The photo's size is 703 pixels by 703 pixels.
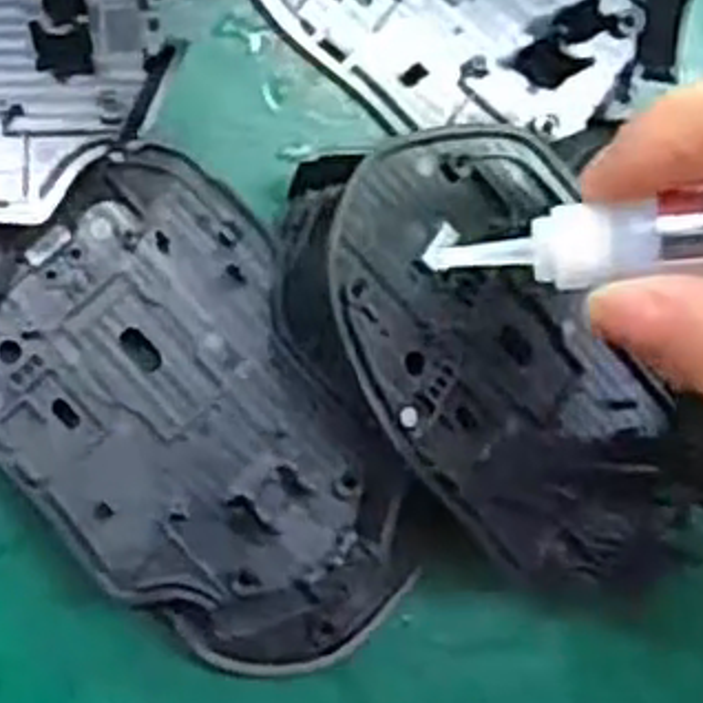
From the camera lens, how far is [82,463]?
277 millimetres

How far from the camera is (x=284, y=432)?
0.288 metres

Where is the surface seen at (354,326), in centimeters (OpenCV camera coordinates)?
(0.0, -0.5, 27.0)

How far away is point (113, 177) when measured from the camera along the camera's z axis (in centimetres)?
28.6

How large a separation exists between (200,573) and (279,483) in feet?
0.085

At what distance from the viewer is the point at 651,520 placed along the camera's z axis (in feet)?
1.035

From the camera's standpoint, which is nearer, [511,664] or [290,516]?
[290,516]

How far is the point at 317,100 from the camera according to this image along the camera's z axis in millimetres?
300

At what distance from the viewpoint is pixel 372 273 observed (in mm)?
270

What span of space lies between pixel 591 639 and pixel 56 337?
0.142 m

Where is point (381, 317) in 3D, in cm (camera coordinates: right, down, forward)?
(0.6, -0.7, 27.1)

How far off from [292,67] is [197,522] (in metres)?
0.102

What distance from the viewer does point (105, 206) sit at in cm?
28.5

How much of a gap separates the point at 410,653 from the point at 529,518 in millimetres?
45

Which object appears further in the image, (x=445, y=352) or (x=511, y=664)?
(x=511, y=664)

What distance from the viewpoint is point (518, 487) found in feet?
0.956

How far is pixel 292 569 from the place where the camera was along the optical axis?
0.923ft

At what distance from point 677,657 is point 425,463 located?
0.091 metres

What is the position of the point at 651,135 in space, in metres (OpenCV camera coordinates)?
(0.052, -0.038, 0.248)

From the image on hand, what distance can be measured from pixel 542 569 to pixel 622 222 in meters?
0.080
